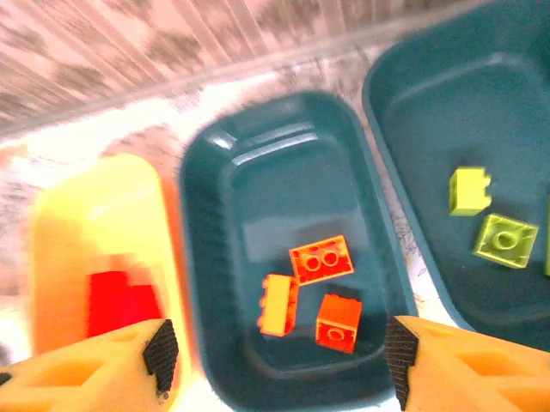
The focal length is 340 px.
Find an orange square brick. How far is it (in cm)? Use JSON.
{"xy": [320, 261], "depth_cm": 28.6}
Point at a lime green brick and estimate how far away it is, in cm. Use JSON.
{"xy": [504, 242], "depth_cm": 25.3}
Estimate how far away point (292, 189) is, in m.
0.33
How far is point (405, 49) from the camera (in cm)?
26.6
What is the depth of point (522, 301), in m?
0.25
